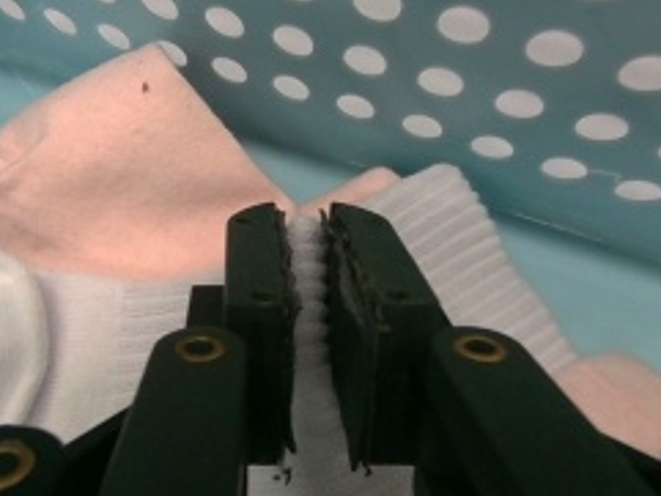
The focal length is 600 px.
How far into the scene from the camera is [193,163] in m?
0.107

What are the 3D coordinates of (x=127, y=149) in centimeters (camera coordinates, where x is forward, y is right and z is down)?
(11.6, -4.1, -2.0)

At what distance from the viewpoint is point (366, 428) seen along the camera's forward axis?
0.082 metres

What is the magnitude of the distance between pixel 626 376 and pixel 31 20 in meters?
0.152

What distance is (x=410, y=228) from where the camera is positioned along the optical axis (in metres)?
0.114

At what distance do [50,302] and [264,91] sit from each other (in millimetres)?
66

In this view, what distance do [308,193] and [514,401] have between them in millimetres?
90

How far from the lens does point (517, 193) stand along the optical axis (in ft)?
0.458

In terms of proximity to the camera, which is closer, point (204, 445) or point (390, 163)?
point (204, 445)

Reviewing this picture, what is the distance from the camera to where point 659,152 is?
11.6cm

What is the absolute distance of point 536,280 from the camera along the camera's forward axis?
0.469 feet

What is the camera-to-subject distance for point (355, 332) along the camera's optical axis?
84 millimetres

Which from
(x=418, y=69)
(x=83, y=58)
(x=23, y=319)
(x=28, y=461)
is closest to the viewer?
(x=28, y=461)

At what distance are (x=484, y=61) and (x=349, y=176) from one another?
0.049 m

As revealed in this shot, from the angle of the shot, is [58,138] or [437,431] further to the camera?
[58,138]

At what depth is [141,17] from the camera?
0.404 feet

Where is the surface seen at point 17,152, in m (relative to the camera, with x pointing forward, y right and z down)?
(0.121, -0.068, -0.021)

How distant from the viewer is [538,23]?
3.83 inches

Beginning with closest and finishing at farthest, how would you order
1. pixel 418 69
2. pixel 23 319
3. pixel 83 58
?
1. pixel 23 319
2. pixel 418 69
3. pixel 83 58

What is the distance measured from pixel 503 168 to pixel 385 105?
28 mm

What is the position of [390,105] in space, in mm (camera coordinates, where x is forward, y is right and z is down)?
(126, 12, -30)

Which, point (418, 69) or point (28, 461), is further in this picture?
point (418, 69)
